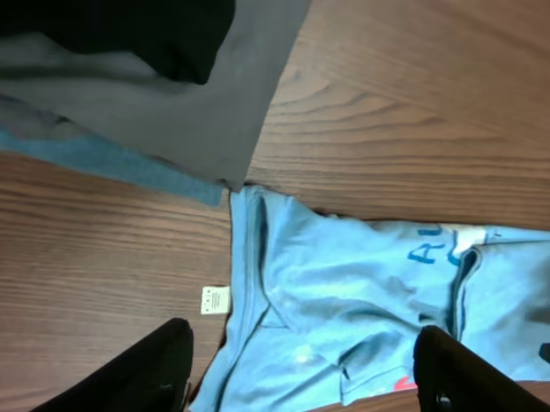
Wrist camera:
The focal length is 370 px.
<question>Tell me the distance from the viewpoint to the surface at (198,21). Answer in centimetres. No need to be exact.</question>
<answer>Around 17 centimetres.</answer>
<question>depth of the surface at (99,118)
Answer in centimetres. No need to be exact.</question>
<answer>20 centimetres from the camera.</answer>
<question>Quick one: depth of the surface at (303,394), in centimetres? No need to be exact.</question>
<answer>Depth: 37 centimetres.</answer>
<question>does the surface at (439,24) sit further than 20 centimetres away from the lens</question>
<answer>Yes</answer>
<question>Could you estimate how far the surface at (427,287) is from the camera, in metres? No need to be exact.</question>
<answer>0.37 metres or so.</answer>
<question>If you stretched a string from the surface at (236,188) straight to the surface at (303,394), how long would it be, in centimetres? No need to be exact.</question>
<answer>About 23 centimetres, straight-line.</answer>
